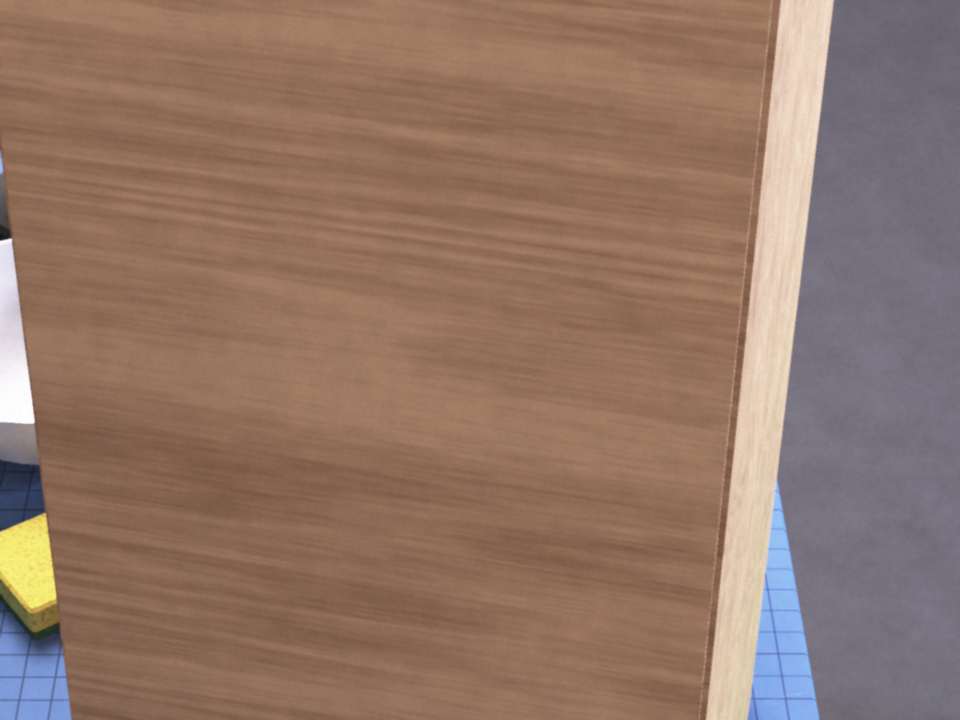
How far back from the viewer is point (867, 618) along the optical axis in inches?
94.54

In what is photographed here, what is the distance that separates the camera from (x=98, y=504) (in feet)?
3.064

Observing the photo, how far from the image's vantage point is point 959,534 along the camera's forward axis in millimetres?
2503

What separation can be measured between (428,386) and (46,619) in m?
0.589

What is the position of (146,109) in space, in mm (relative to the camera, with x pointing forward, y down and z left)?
(816, -84, 112)

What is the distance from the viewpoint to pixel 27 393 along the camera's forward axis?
5.136 feet

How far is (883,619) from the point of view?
2401 millimetres

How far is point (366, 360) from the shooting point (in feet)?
2.823

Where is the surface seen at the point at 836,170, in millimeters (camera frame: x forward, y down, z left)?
(3043, -238, -448)

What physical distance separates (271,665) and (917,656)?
58.80 inches

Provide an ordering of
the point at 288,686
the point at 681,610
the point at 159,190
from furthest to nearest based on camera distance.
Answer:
the point at 288,686 > the point at 681,610 > the point at 159,190

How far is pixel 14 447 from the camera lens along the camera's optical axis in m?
1.453

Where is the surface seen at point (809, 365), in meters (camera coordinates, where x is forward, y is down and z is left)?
(2.725, 0.006, -0.371)

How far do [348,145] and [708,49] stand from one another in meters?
0.129

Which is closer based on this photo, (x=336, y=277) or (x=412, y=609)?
(x=336, y=277)

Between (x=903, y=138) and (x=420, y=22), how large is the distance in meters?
2.407

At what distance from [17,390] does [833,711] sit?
1.019 m

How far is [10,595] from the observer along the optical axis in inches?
54.94

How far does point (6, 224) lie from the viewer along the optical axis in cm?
166.3

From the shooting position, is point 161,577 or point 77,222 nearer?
point 77,222

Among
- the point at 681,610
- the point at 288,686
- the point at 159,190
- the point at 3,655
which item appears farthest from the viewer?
the point at 3,655

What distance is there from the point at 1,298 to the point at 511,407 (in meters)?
0.802

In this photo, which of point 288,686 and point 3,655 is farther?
point 3,655
